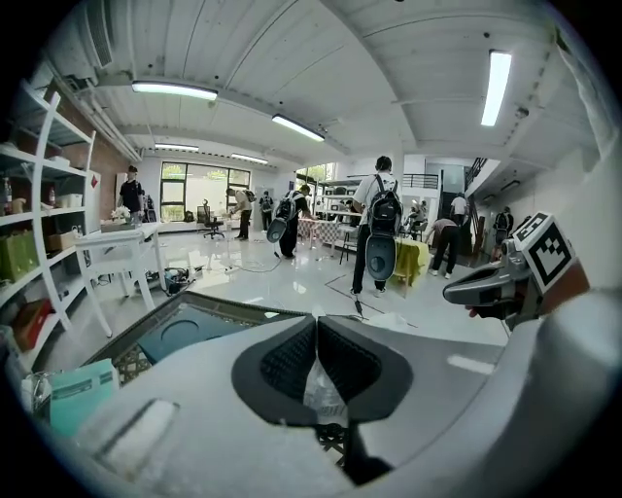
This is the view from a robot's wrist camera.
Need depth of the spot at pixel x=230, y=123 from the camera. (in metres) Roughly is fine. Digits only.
2.4
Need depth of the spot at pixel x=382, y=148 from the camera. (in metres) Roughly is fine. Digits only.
3.1
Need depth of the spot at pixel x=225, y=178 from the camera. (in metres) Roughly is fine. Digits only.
4.5
